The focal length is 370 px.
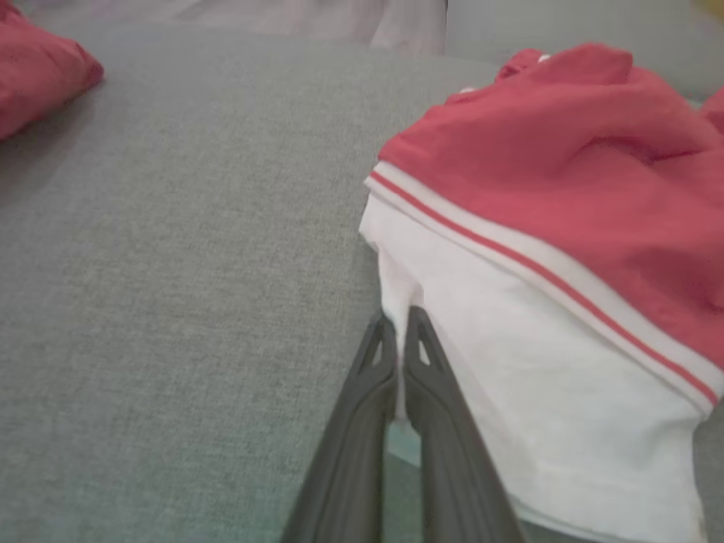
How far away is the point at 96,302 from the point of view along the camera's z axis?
0.142 m

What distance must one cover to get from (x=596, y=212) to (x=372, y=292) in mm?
97

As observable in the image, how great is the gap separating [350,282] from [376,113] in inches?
5.11

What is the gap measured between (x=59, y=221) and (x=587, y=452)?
22.3cm

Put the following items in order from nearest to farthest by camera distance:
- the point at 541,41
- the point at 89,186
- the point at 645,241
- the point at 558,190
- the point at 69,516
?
the point at 69,516, the point at 645,241, the point at 558,190, the point at 89,186, the point at 541,41

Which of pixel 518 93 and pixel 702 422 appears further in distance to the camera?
pixel 518 93

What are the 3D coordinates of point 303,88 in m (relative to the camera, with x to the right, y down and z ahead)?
(-0.037, -0.118, 0.246)

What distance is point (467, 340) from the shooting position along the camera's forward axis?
12.9cm

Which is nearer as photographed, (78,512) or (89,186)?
(78,512)

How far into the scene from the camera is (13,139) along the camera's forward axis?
0.202 metres

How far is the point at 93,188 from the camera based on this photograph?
0.585ft

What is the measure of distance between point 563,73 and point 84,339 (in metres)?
0.221

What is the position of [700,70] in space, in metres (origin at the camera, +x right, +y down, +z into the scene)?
(0.458, -0.276, 0.449)

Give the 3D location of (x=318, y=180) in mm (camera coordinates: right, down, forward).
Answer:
(-21, -44, 184)

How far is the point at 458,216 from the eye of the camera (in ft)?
0.518

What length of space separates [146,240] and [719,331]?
227mm

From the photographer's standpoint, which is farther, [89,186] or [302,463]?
[89,186]

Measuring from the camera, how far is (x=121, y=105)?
227 mm

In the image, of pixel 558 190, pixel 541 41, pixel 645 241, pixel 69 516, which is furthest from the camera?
pixel 541 41

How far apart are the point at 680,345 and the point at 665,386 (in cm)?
1.7

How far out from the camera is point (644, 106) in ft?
0.465

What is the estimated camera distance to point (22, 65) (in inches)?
6.92

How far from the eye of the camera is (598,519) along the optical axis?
98 mm
